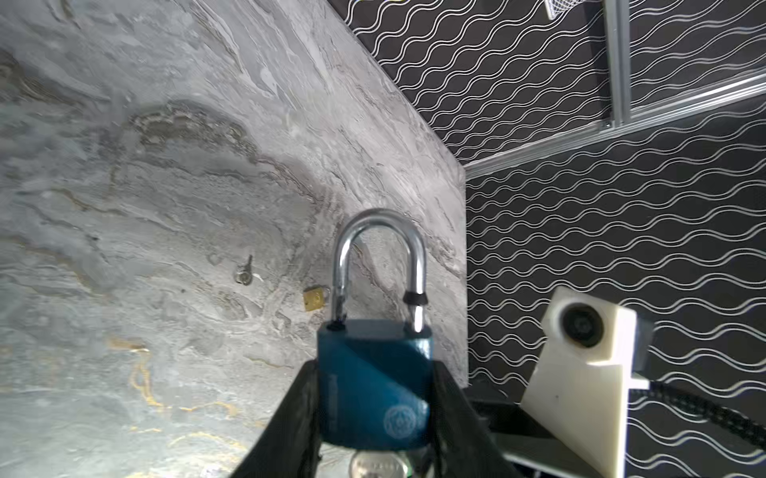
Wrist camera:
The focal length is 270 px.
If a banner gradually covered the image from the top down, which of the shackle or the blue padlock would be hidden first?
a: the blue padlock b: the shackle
b
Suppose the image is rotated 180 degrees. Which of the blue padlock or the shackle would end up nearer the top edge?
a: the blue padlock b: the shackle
a
